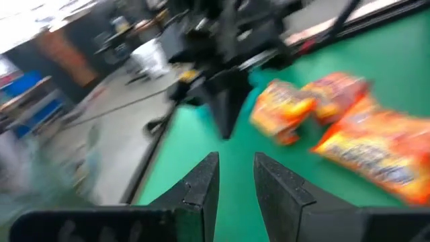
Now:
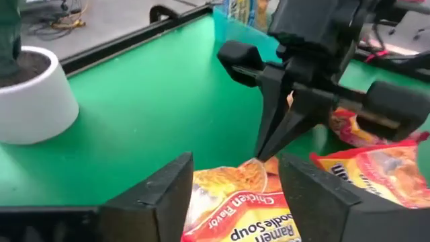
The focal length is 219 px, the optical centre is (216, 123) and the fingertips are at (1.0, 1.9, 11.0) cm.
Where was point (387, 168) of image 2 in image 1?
[361, 122]
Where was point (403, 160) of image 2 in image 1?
[368, 109]
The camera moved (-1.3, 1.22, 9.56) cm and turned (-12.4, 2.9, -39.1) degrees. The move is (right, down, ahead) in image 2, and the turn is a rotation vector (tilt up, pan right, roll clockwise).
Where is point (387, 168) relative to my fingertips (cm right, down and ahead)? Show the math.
Same point in image 1: (361, 122)
Lens distortion: small
Without the rotation = (361, 122) rotated by (12.4, -2.9, 39.1) degrees = (328, 163)
Parallax in x = 328 − 387 = -59 px
Pixels from centre = 328 − 216 = 112 px
Depth = (focal length × move right − pixels from centre × move ahead) / parallax = (219 × (-1.3) − 112 × 9.56) / (-59) = (-284.7 − 1070.72) / (-59) = -1355.42 / (-59) = 23.0 cm
Right of the camera ≈ 18.2 cm
Down from the camera ≈ 4.9 cm
Offset = (right, down, depth) − fingertips = (18.2, 4.9, 23.0) − (1.0, 1.9, 11.0) = (17.2, 3.0, 12.0) cm
If I closed now, would that point be between the fingertips? no
